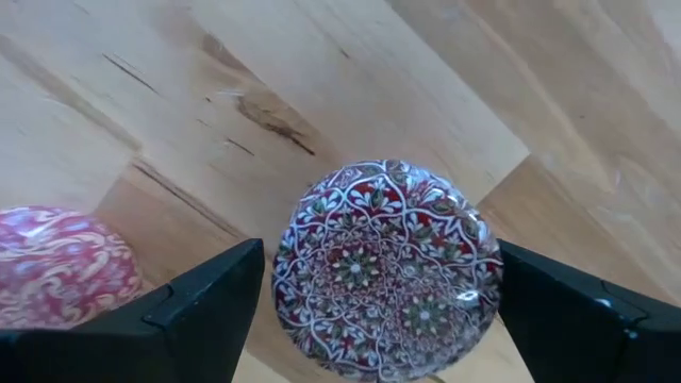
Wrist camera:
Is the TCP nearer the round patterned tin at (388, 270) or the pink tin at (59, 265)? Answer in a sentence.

Of the round patterned tin at (388, 270) and the pink tin at (59, 265), the fingers are closer to the round patterned tin.

